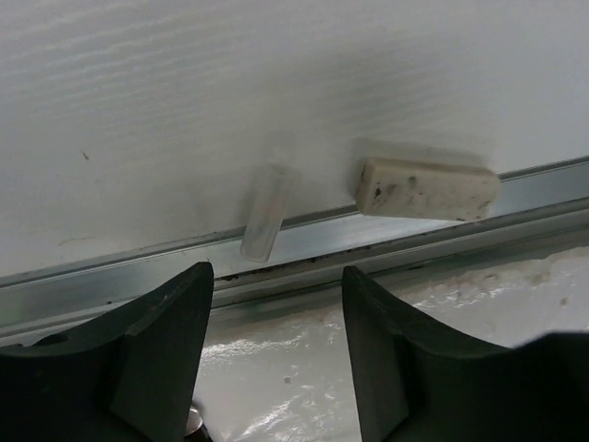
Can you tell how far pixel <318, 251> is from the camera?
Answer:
Pixel <318, 251> lies at roughly 0.173 m from the camera.
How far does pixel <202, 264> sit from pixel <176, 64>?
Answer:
The actual distance between pixel <176, 64> and pixel <202, 264> is close to 0.070 m.
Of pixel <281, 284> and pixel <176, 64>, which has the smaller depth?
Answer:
Between pixel <281, 284> and pixel <176, 64>, the lens is nearest to pixel <176, 64>.
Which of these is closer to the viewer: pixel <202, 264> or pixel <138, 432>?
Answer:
Pixel <202, 264> and pixel <138, 432> differ in depth, and the closer of them is pixel <138, 432>.
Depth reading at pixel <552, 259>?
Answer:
In this image, the depth of pixel <552, 259> is roughly 0.191 m.
